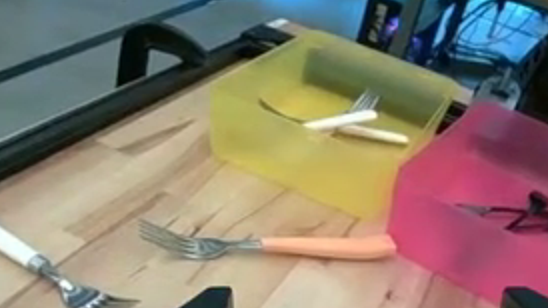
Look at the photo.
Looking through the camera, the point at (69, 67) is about 2539 mm away.
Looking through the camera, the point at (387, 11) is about 2701 mm away.
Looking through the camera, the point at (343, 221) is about 551 mm away.
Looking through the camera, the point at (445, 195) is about 626 mm away.
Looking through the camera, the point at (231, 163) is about 596 mm away.
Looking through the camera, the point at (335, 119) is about 669 mm away.
